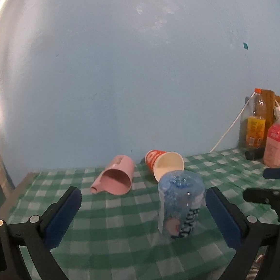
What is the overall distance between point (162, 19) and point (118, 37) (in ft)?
0.55

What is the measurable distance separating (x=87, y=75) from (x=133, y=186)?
0.35m

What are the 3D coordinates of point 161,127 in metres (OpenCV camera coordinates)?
(0.069, -0.041, 0.484)

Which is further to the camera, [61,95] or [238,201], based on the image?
[61,95]

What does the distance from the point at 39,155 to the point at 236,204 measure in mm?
605

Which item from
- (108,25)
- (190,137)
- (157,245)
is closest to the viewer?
(157,245)

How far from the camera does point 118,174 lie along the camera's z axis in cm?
39.2

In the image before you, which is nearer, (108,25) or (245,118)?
(108,25)

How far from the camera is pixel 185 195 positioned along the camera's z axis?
180mm

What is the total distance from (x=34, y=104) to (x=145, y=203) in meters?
0.45

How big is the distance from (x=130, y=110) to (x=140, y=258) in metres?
0.39

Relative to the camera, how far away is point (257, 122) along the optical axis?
45.4 cm

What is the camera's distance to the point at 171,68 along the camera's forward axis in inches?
17.00

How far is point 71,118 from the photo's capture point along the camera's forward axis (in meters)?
0.43

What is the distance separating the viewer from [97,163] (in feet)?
1.58

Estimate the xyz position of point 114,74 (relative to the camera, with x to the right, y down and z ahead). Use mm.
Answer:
(-76, -197, 411)

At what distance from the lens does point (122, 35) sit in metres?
0.38

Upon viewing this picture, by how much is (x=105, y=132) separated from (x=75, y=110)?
118 mm

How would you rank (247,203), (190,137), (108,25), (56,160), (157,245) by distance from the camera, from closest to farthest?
(157,245) < (247,203) < (108,25) < (56,160) < (190,137)

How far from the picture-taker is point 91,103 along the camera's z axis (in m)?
0.42

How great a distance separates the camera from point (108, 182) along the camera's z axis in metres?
0.36

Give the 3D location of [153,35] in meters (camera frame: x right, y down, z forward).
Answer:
(0.043, -0.335, 0.391)

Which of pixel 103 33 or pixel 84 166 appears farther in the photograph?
pixel 84 166
